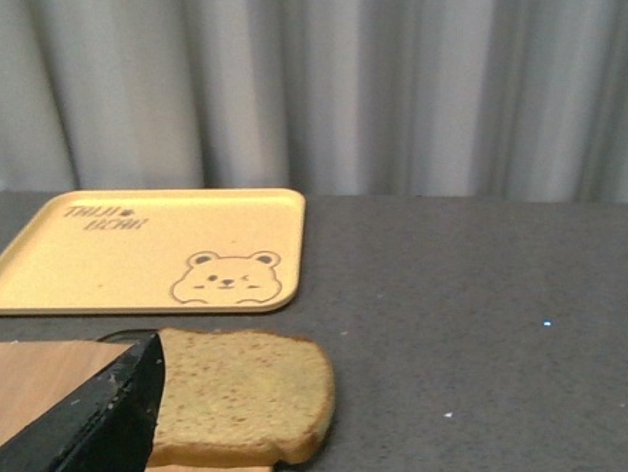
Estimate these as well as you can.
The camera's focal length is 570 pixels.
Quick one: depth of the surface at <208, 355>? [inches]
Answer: 17.5 in
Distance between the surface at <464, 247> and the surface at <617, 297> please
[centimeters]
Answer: 16.0 cm
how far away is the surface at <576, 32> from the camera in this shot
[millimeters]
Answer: 612 mm
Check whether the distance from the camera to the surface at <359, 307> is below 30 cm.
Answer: No
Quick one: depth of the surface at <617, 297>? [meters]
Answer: 0.536 m
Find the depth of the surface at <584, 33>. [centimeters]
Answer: 60.8 cm
